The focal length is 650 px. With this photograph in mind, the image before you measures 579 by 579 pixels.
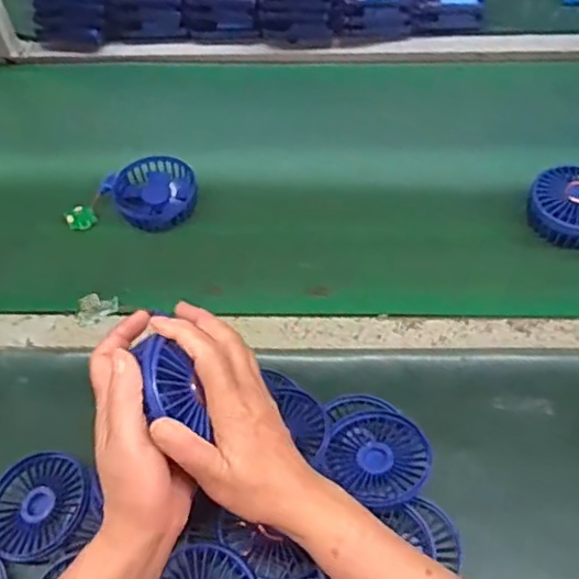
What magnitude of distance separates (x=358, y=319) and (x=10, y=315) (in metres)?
0.339

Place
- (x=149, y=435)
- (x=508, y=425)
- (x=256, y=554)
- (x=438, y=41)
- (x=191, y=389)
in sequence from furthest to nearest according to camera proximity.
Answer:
(x=438, y=41), (x=508, y=425), (x=256, y=554), (x=191, y=389), (x=149, y=435)

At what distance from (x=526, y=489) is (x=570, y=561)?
2.39 inches

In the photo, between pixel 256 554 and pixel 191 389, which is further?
pixel 256 554

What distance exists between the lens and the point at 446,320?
61.2 centimetres

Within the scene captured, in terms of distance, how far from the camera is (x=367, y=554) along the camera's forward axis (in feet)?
1.335

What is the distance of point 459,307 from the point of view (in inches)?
26.43

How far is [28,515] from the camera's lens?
20.76 inches

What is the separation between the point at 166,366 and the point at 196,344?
0.024 metres

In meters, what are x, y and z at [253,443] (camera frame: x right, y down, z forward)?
(-0.023, 0.098, 0.411)

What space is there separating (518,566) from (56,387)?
16.59 inches

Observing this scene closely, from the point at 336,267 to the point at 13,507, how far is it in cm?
36.9

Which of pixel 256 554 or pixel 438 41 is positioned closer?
pixel 256 554

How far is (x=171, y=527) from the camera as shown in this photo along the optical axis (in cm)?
41.0

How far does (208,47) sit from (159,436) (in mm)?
624

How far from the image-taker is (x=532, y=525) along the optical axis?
51.4cm

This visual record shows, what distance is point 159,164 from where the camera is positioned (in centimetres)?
72.4

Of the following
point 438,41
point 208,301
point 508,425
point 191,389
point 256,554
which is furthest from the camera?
point 438,41

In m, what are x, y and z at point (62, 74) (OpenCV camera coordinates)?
(-0.299, -0.283, 0.869)

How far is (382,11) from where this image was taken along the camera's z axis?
2.737ft

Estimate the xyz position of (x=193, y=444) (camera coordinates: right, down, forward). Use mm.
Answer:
(-59, 96, 402)

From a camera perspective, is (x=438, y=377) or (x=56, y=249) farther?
(x=56, y=249)

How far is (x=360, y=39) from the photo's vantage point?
33.77 inches
